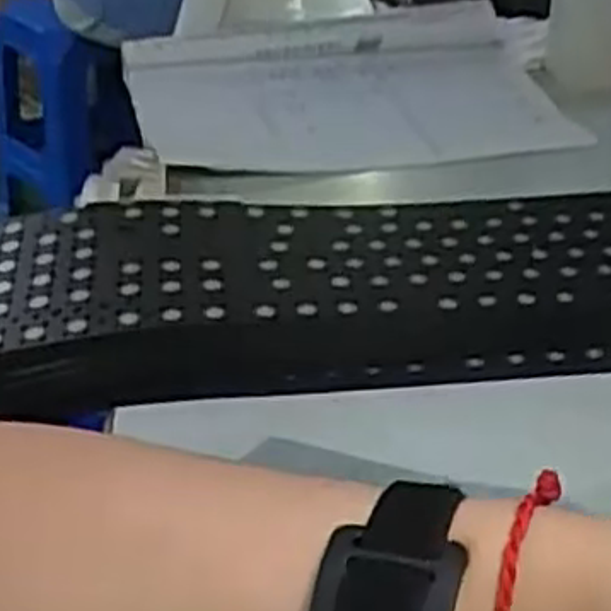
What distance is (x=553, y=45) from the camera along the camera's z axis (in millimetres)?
943

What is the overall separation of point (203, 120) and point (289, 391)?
0.398 metres

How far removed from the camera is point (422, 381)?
498mm

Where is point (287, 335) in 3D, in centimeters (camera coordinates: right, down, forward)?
(-0.8, 1.4, 51.1)

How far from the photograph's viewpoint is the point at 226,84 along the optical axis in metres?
0.849

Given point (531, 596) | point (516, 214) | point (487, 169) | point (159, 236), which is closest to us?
point (531, 596)

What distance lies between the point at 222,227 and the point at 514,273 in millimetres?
152

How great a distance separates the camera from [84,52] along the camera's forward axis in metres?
1.935

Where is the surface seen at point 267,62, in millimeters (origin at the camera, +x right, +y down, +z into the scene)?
(-27, -177, 836)

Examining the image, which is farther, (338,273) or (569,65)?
(569,65)

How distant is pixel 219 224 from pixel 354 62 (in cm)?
31.6

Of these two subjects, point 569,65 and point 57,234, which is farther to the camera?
point 569,65

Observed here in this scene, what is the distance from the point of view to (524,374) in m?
0.507

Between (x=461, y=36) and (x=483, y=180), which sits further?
(x=461, y=36)

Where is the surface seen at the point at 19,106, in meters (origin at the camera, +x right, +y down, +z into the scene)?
(-0.560, -0.389, 2.282)

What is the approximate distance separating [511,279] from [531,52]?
0.442 m

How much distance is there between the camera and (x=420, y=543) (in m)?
0.281

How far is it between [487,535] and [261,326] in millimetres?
250

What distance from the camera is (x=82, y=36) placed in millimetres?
1930

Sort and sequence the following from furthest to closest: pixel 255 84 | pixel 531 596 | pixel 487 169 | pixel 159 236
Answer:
pixel 255 84, pixel 487 169, pixel 159 236, pixel 531 596

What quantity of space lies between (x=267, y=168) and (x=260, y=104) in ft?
0.580

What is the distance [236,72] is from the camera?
84.4 centimetres

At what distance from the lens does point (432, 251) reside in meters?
0.576
